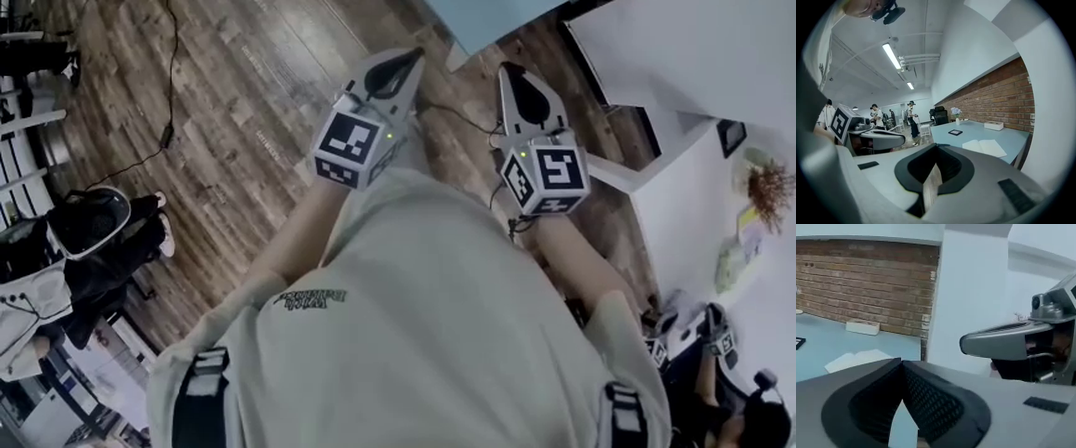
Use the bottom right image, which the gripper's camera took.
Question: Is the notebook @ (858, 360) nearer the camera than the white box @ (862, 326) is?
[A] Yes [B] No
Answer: A

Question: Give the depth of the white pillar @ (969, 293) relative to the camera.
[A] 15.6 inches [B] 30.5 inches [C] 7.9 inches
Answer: B

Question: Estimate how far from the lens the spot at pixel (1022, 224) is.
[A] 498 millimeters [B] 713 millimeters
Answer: B

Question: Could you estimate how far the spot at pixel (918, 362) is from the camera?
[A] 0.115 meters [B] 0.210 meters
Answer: A

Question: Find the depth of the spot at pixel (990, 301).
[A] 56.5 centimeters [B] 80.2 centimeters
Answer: B

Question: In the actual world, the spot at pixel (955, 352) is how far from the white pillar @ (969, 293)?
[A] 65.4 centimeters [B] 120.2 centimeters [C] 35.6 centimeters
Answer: C

